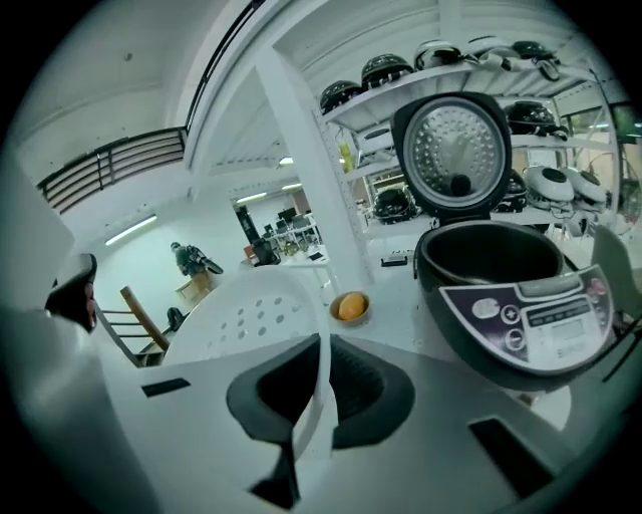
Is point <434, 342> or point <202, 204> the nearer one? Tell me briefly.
Between point <434, 342> and point <202, 204>, the lens is nearest to point <434, 342>.

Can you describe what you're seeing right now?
I see an open rice cooker and a small bowl with something orange-yellow in it on a white surface, with shelves of more cookers behind them in a bright, white room.

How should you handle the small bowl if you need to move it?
Grip it gently by the rim and keep it level so that nothing rolls out.

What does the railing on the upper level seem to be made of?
Dark metal

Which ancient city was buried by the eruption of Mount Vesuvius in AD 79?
Pompeii

